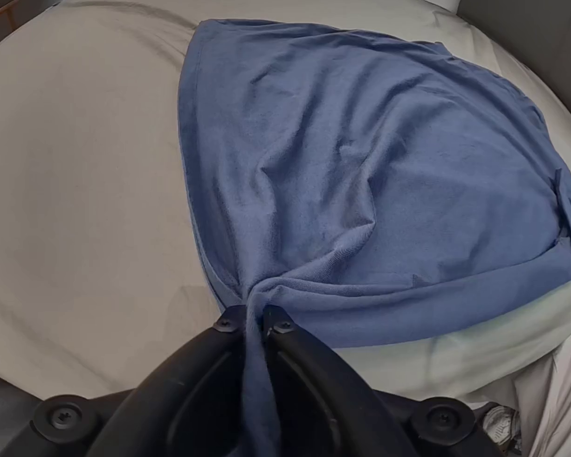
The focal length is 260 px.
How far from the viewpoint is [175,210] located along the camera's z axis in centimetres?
18.3

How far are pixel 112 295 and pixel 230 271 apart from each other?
83mm

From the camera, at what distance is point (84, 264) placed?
153 mm

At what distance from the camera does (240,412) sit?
0.295 feet

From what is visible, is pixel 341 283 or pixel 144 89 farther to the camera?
pixel 144 89

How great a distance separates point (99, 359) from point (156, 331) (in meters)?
0.045

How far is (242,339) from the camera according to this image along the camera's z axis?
0.302 ft

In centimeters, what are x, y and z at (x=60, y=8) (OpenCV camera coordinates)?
(-75.2, -73.2, 44.7)

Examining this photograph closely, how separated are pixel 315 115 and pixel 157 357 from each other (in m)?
0.235

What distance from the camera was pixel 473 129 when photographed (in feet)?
0.881

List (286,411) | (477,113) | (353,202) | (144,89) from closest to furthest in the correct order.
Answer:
(286,411) < (353,202) < (144,89) < (477,113)

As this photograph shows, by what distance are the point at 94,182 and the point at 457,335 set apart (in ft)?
1.017

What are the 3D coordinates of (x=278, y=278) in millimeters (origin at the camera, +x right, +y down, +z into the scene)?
(-3, 27, 141)

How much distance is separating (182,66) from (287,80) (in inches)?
5.47

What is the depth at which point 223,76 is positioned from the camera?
25.1cm

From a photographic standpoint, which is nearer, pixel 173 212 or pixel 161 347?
pixel 161 347

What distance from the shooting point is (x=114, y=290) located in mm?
150

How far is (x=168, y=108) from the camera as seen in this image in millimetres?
232

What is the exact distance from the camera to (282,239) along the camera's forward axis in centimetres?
16.9

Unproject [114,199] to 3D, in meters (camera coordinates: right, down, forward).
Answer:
(-0.134, -0.020, 0.179)

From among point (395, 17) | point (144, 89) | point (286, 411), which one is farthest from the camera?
point (395, 17)

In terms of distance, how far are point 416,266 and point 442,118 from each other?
0.206m

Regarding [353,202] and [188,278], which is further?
[353,202]
